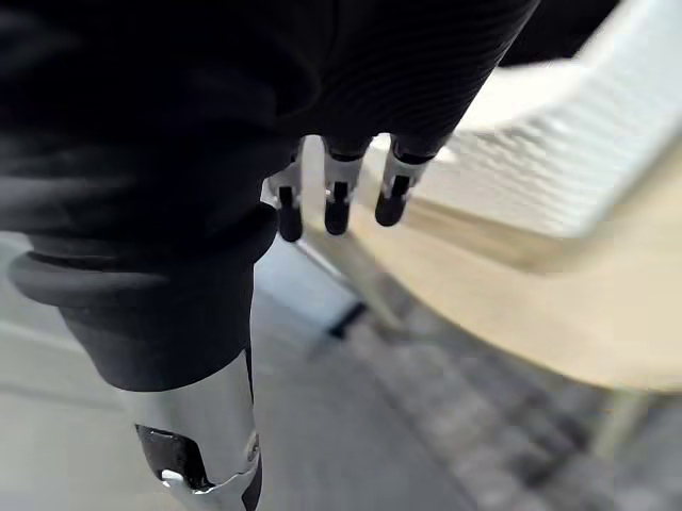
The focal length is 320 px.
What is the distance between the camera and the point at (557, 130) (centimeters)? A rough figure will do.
15 cm.
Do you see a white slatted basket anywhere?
Yes.
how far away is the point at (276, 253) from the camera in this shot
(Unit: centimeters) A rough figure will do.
65 cm.
